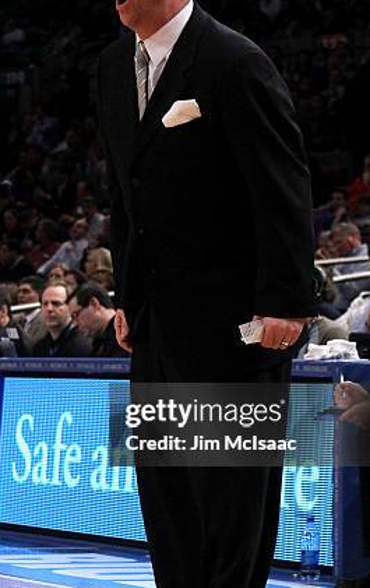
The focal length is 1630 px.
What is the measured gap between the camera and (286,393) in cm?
420

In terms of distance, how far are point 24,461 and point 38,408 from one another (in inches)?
11.6

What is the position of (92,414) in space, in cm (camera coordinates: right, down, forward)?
(-46, 60, 815)

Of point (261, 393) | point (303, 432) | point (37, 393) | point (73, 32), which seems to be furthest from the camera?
point (73, 32)

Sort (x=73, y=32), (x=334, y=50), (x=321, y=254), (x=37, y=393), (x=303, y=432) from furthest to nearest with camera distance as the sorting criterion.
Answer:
1. (x=73, y=32)
2. (x=334, y=50)
3. (x=321, y=254)
4. (x=37, y=393)
5. (x=303, y=432)

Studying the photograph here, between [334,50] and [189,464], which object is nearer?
[189,464]

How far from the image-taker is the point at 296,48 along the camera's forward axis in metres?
20.5

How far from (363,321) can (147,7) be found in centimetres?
638

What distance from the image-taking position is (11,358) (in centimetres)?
883

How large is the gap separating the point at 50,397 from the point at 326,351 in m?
1.64

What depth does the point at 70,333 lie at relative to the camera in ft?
33.2

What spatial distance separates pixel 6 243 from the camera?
16487 millimetres

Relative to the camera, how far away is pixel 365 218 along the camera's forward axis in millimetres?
14093

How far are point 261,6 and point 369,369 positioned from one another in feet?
49.2

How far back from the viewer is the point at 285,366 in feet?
13.8

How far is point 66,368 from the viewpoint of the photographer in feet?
27.5

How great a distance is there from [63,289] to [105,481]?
278 cm

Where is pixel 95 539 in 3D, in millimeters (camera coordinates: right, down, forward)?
(-447, 1230, 8151)

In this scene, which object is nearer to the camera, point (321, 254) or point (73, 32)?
point (321, 254)

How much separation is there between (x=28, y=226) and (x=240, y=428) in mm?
13651

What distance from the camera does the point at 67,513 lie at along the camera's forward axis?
833cm

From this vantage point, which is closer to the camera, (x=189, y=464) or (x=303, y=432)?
(x=189, y=464)

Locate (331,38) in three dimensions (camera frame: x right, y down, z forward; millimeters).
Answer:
(1750, -3049, 19379)
